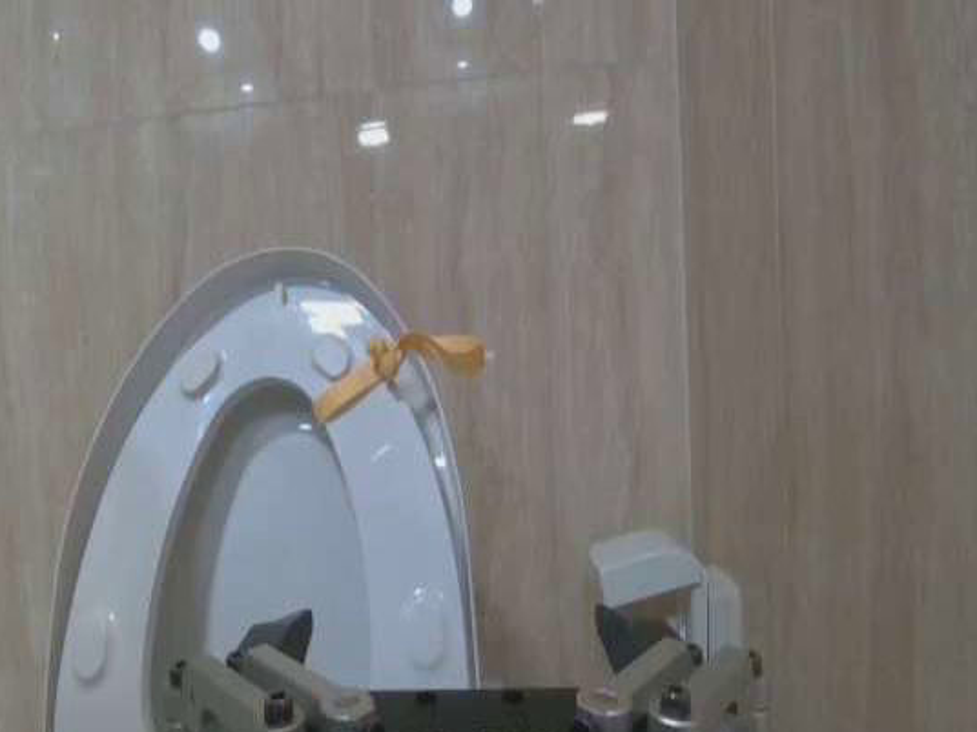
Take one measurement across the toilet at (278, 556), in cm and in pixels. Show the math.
Actual size ≈ 36.0 cm
Opposite edges: (56, 576), (465, 541)
Apparent size = √((465 − 56)² + (576 − 541)²) = 410 px
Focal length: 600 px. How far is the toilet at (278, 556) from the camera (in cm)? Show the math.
Distance = focal length × actual size ÷ apparent size = 600 × 36.0 ÷ 410 = 52.7 cm
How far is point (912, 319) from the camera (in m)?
0.381
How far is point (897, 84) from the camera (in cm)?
39.4
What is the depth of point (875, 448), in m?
0.418
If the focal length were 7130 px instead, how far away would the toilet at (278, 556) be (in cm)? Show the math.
Distance = focal length × actual size ÷ apparent size = 7130 × 36.0 ÷ 410 = 626.0 cm
